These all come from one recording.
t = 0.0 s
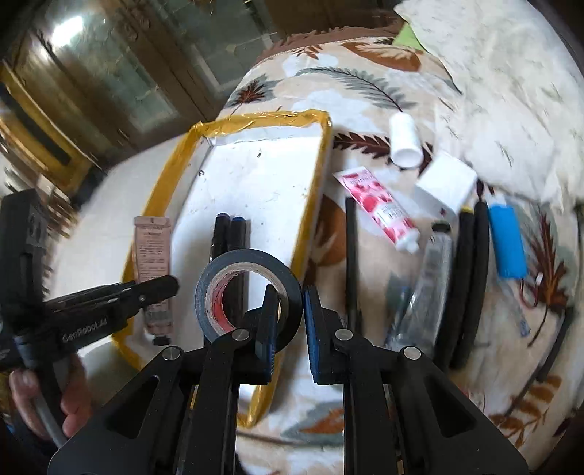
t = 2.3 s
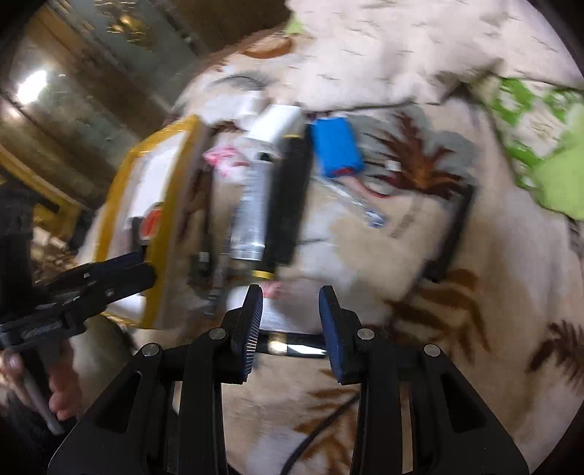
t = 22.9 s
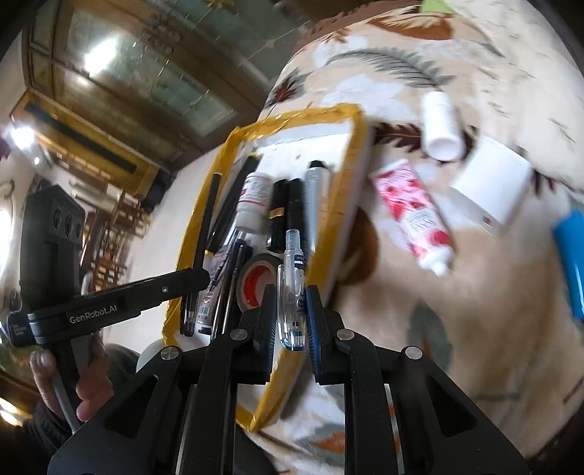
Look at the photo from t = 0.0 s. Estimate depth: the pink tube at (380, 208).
17.4 centimeters

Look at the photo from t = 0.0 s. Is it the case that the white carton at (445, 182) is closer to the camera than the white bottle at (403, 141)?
Yes

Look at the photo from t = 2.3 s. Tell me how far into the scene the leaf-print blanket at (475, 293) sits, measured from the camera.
10.3 centimeters

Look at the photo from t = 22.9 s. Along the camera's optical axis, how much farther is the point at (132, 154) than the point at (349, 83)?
180.5 centimeters

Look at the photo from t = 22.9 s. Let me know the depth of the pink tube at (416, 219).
13.0 centimeters

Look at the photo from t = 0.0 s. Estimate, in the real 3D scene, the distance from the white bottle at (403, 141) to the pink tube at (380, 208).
7.5 centimeters

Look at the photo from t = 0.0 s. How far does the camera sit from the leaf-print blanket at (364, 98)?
25.1 centimeters

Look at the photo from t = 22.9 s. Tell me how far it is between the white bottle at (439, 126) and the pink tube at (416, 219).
7.4 centimeters

